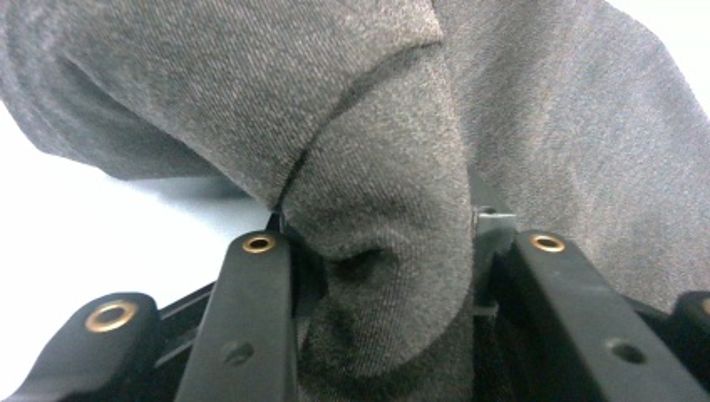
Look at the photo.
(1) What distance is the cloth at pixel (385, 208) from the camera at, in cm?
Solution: 6.4
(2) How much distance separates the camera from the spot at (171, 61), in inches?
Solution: 2.5
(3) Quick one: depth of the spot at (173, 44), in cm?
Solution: 6.1
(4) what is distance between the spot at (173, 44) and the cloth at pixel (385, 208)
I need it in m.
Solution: 0.046
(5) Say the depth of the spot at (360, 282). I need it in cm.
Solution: 7.0
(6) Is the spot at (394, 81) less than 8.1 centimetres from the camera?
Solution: Yep.
